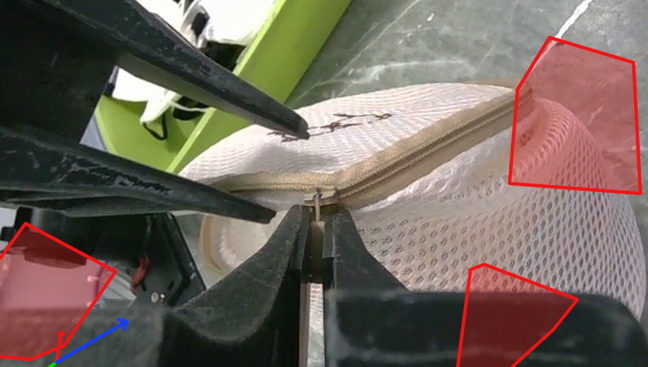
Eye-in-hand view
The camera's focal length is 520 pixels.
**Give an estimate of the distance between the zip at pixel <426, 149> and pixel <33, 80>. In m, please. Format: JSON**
{"estimate_m": 0.112}

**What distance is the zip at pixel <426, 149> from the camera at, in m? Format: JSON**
{"estimate_m": 0.152}

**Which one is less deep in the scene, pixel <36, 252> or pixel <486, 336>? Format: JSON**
{"estimate": "pixel <486, 336>"}

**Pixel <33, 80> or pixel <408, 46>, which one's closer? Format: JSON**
{"estimate": "pixel <33, 80>"}

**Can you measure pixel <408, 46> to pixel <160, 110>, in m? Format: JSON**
{"estimate_m": 0.270}

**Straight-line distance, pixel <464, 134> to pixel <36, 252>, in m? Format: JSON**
{"estimate_m": 0.441}

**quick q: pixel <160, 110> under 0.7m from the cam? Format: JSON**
{"estimate": true}

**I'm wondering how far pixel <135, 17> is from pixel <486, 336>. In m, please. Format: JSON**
{"estimate_m": 0.130}

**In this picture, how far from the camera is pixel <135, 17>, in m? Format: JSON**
{"estimate_m": 0.135}

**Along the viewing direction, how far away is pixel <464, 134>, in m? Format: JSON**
{"estimate_m": 0.161}

